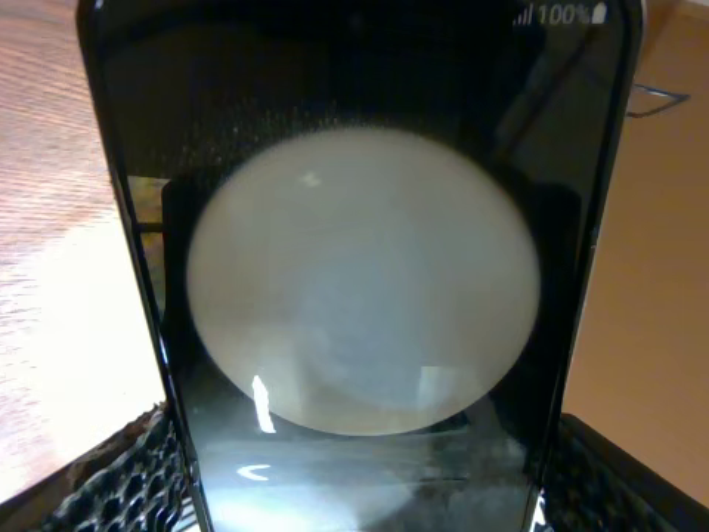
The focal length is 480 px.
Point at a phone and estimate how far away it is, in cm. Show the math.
Pixel: (365, 253)
Opposite edges: (135, 266), (590, 266)
Span in the image = 590 - 135 = 455 px
Actual span ≈ 7.5 cm
Depth = focal length * actual span / span in the image = 480 * 7.5 / 455 = 7.9 cm
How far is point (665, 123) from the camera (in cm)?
83.6
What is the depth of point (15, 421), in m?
0.24
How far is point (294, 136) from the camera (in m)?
0.07
